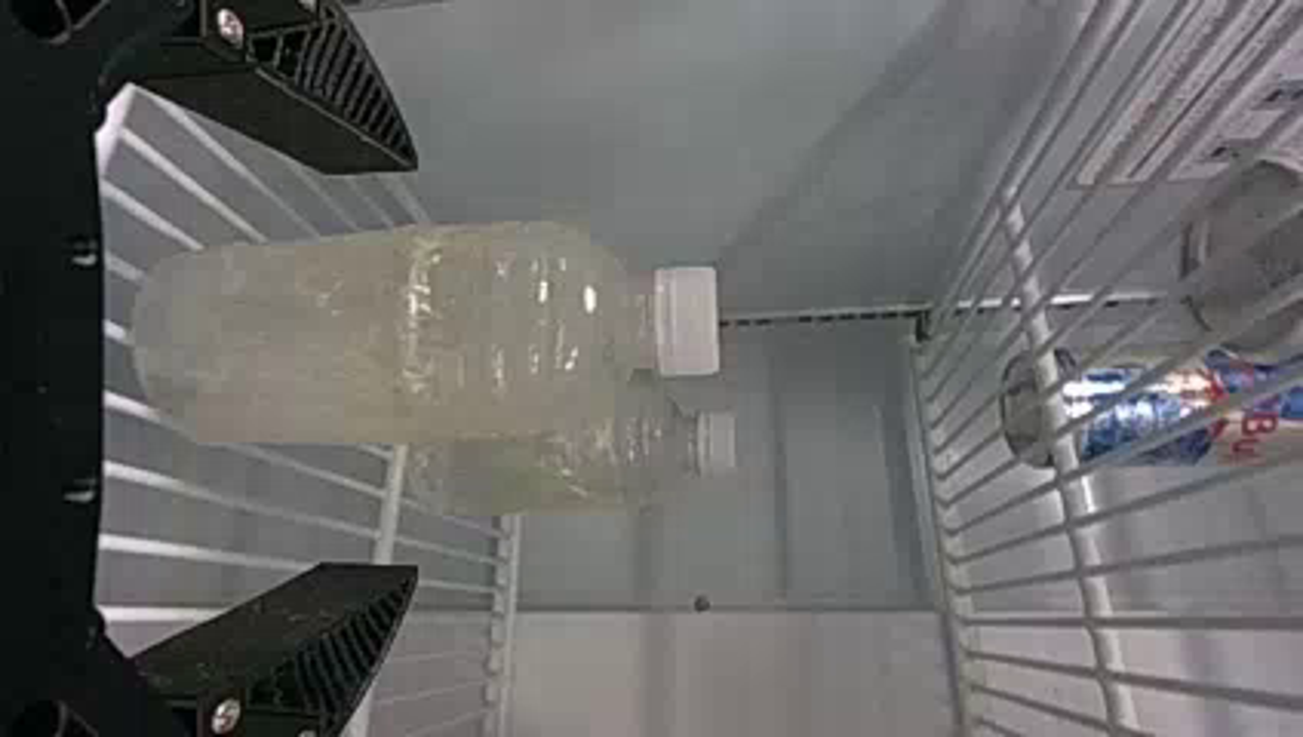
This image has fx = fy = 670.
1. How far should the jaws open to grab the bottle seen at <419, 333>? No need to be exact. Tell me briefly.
Probably around 6 centimeters.
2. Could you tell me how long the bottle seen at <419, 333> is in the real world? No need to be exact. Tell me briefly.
15 centimeters, roughly.
